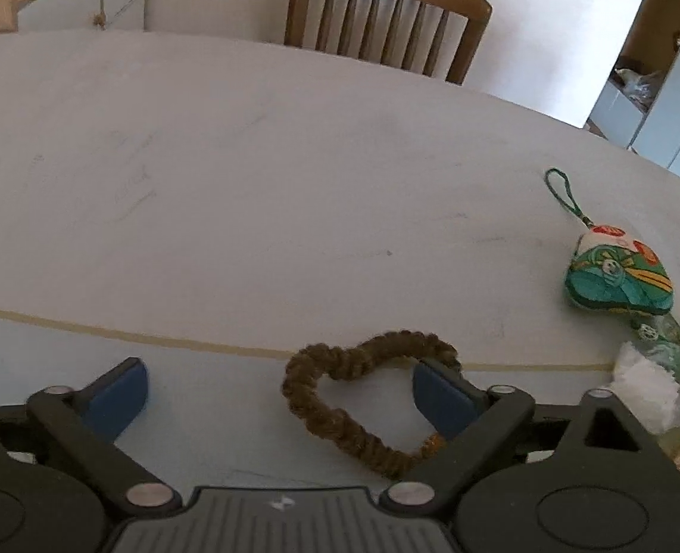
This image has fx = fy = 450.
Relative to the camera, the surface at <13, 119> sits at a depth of 22.8 cm.
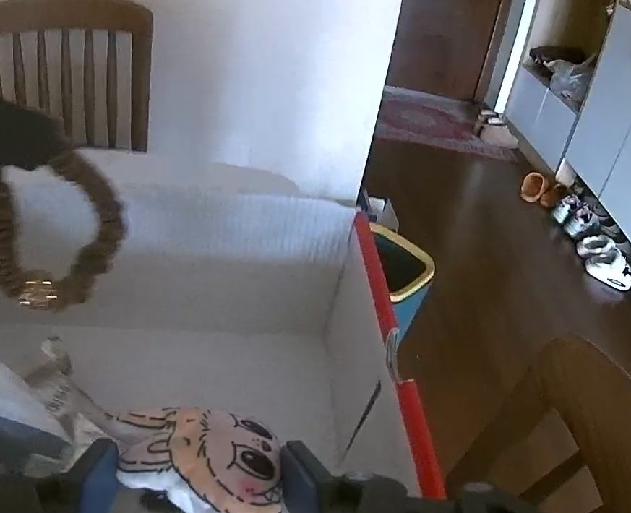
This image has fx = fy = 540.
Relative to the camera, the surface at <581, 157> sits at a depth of 218.1 cm.
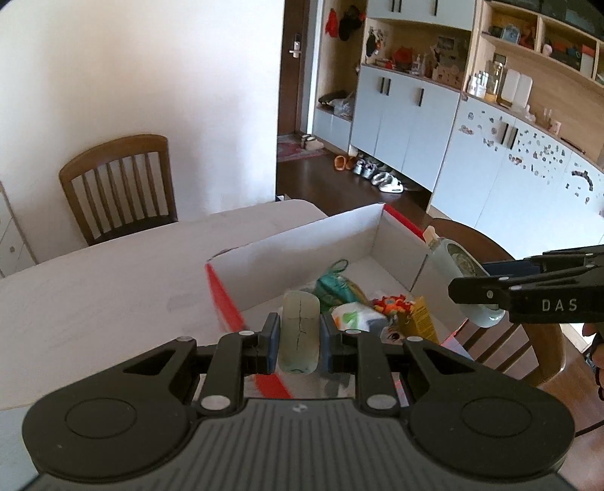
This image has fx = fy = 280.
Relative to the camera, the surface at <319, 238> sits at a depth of 38.6 cm.
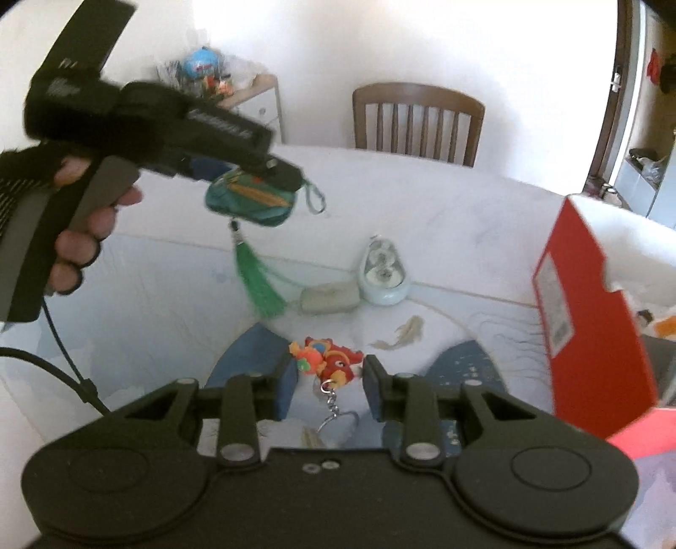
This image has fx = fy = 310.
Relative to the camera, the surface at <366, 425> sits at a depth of 21.2 cm.
